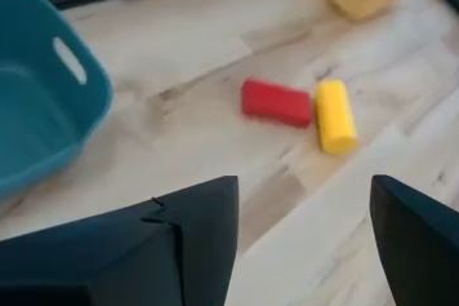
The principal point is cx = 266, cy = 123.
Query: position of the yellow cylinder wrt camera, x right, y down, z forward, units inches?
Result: (2.3, -0.1, 14.0)
